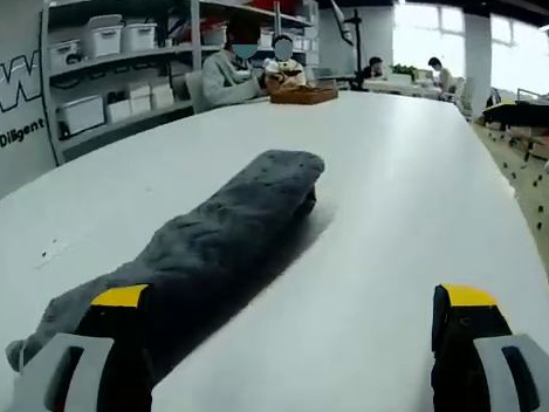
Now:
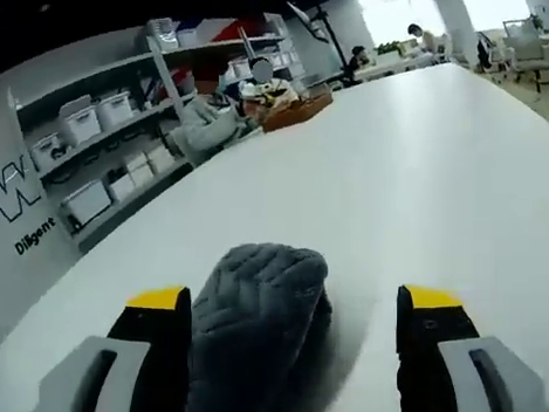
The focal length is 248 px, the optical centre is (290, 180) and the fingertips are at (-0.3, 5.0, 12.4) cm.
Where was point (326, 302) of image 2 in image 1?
[313, 194]
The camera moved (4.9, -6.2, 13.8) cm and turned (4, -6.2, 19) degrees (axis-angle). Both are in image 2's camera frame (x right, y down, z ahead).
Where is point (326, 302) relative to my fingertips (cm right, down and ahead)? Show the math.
In image 1: (313, 194)
Lens distortion: too large to triangulate
Depth by eye ~ 15.6 cm
Right of the camera ~ 2.5 cm
Down from the camera ~ 8.5 cm
Offset = (right, down, depth) - fingertips = (2.5, 8.5, 15.6) - (-0.3, 5.0, 12.4) = (2.8, 3.5, 3.2) cm
Between the fingers? no
